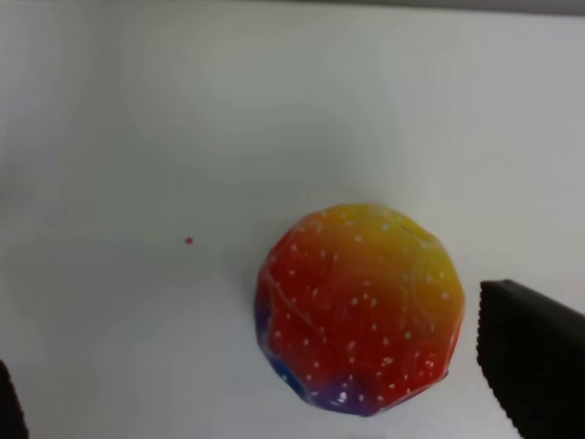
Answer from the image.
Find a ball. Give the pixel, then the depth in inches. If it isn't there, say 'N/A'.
(358, 306), 5.7 inches

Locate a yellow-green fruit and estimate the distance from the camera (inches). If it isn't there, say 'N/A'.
N/A

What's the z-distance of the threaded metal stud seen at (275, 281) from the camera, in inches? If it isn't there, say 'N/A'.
N/A

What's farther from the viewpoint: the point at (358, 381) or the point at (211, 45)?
The point at (211, 45).

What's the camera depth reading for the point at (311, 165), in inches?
8.3 inches.

